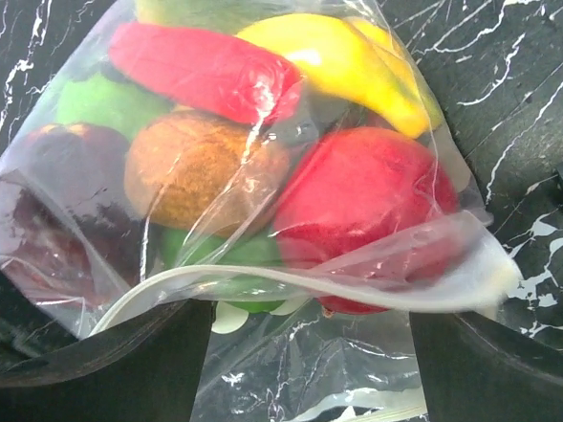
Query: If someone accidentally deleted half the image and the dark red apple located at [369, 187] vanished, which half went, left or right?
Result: right
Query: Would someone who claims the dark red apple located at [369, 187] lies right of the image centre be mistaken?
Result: no
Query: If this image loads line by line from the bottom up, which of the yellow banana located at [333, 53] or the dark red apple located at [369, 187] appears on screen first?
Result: the dark red apple
